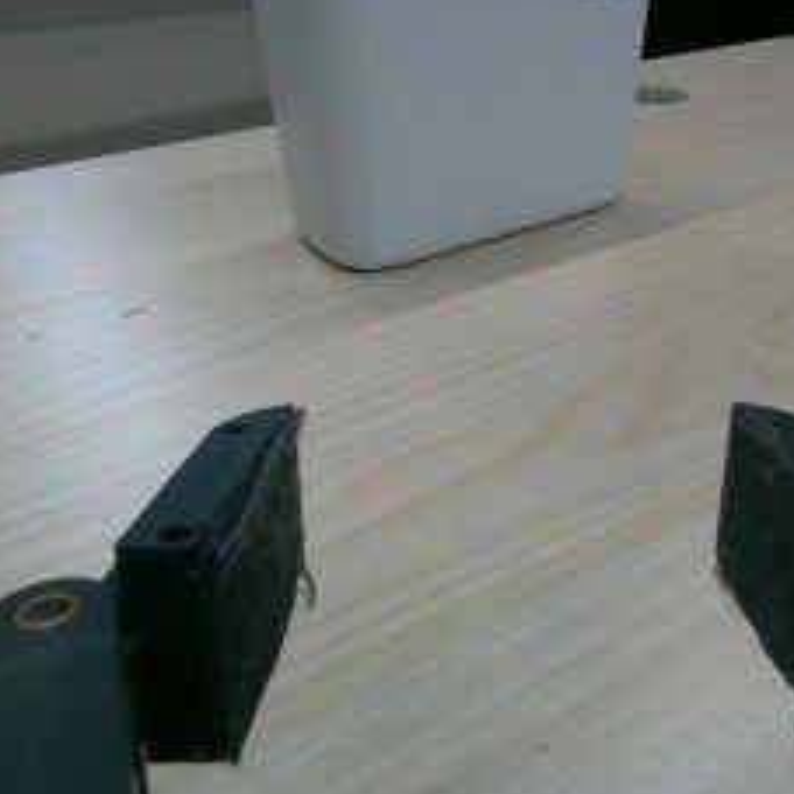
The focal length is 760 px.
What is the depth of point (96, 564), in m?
0.172
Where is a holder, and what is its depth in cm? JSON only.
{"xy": [452, 103], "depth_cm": 26.5}
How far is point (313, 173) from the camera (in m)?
0.277
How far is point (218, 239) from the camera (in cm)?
32.4
